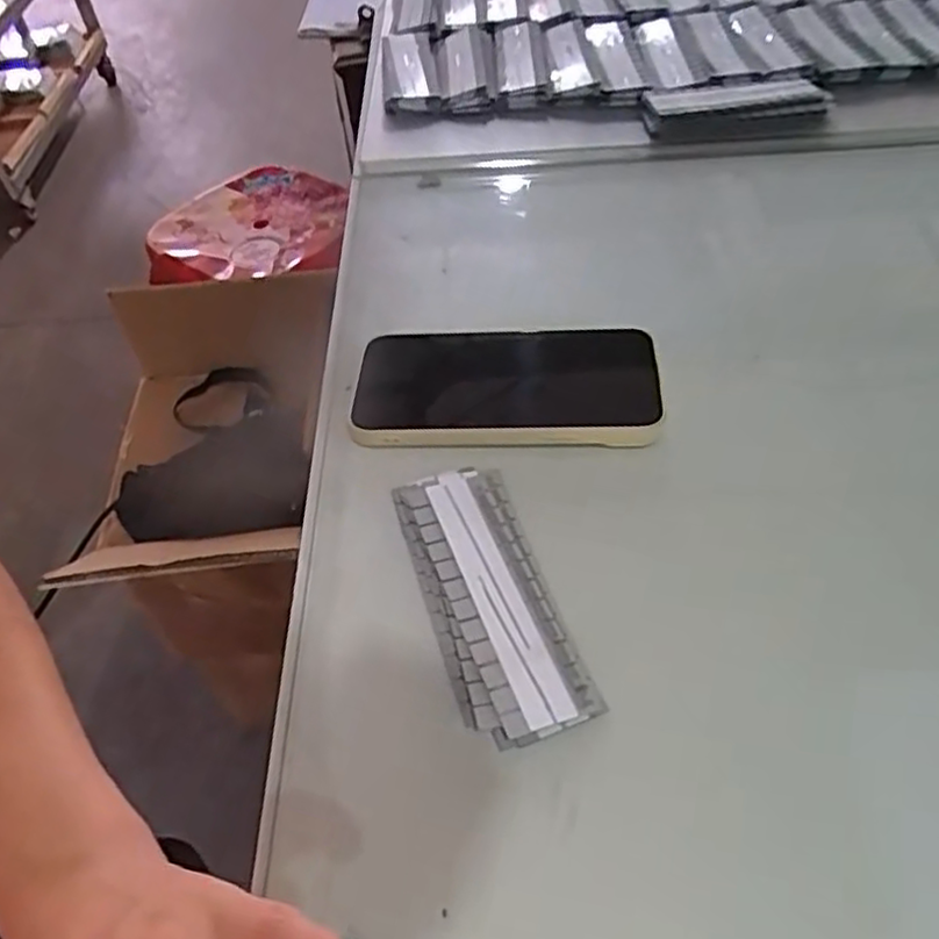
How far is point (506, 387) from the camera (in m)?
0.395
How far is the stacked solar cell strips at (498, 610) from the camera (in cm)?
32.9
